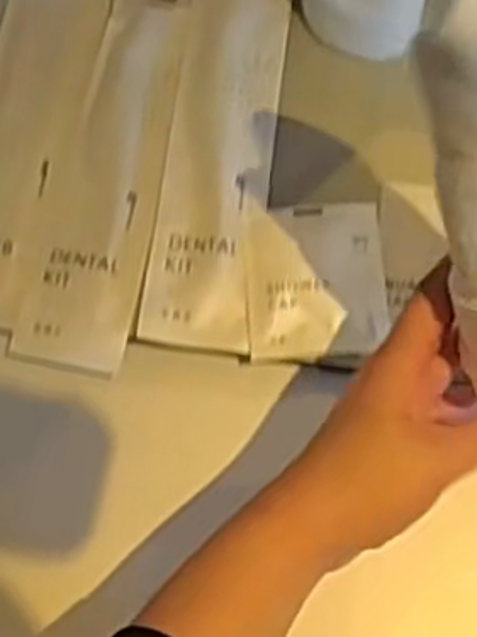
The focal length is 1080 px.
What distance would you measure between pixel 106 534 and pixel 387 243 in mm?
209

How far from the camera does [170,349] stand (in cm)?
56.0

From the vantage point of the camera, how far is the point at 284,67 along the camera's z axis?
59.9 cm

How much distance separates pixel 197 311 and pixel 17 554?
0.499 ft

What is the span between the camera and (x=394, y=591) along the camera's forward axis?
53.7cm

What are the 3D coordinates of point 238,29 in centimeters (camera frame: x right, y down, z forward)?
(0.0, -16.3, 60.8)

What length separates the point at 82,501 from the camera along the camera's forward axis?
56.9 cm

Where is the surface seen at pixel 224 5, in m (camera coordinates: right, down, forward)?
(-0.008, -0.178, 0.614)

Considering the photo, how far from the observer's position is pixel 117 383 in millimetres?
577

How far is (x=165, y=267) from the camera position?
1.869 feet

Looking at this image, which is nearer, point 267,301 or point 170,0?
point 267,301

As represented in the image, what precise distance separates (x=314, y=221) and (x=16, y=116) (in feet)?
0.581

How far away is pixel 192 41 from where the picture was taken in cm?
60.5

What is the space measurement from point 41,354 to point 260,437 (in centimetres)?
12.0

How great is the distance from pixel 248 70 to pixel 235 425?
196 mm

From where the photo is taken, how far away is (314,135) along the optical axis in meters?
0.588

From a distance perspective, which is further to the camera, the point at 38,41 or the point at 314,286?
the point at 38,41

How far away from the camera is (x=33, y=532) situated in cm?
56.4

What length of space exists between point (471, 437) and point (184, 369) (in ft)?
0.616

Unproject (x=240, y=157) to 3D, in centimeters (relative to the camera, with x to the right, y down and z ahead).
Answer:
(0.1, -8.7, 58.5)
